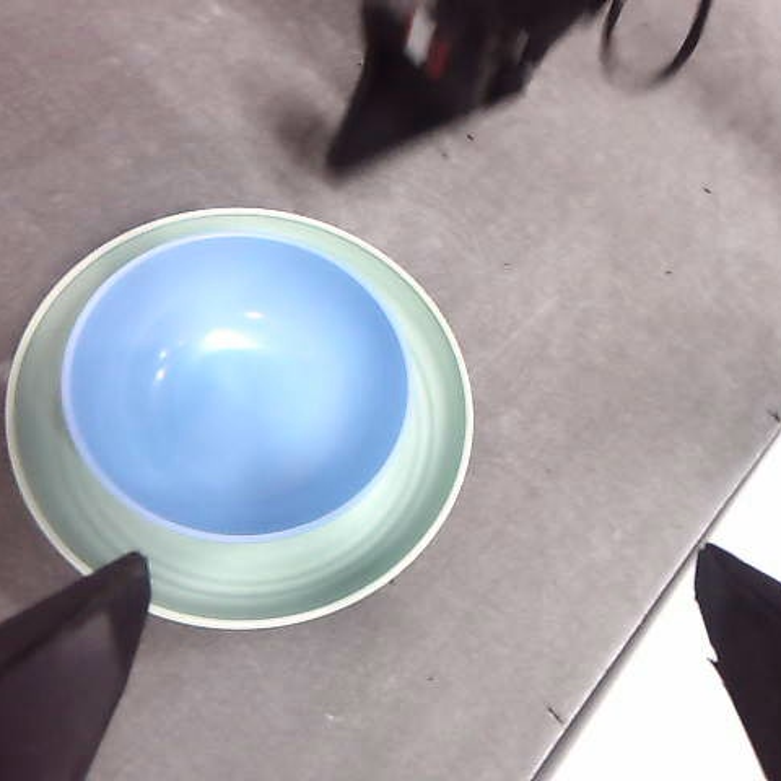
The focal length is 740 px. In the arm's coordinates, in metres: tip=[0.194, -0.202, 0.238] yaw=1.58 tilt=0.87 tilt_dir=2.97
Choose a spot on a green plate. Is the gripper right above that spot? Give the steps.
Green plate: at (292, 578)
Going straight down, the gripper lands at: (321, 703)
Error right in the picture ≈ -0.017 m
Error up in the picture ≈ 0.049 m
Picture right, in the arm's axes = (cos(yaw), sin(yaw)) = (cos(1.58), sin(1.58)) = (-0.009, 1.000)
Picture up, in the arm's axes = (-sin(yaw), cos(yaw)) = (-1.000, -0.009)
Move = error right × picture right + error up × picture up = -0.017 × (-0.009, 1.000) + 0.049 × (-1.000, -0.009) = (-0.049, -0.017) m
New position = tip + move = (0.194, -0.202) + (-0.049, -0.017) = (0.145, -0.219) m
Length of the move = √((-0.049)² + (-0.017)²) = 0.052 m
Lined up (within 0.02 m)? 0.052 ≥ 0.02, so no
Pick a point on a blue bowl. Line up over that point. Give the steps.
Blue bowl: at (235, 366)
Going straight down, the gripper lands at: (321, 703)
Error right in the picture ≈ -0.052 m
Error up in the picture ≈ 0.147 m
Picture right, in the arm's axes = (cos(yaw), sin(yaw)) = (cos(1.58), sin(1.58)) = (-0.009, 1.000)
Picture up, in the arm's axes = (-sin(yaw), cos(yaw)) = (-1.000, -0.009)
Move = error right × picture right + error up × picture up = -0.052 × (-0.009, 1.000) + 0.147 × (-1.000, -0.009) = (-0.147, -0.053) m
New position = tip + move = (0.194, -0.202) + (-0.147, -0.053) = (0.047, -0.255) m
Length of the move = √((-0.147)² + (-0.053)²) = 0.156 m
Lined up to begin with (within 0.02 m)? 0.156 ≥ 0.02, so no
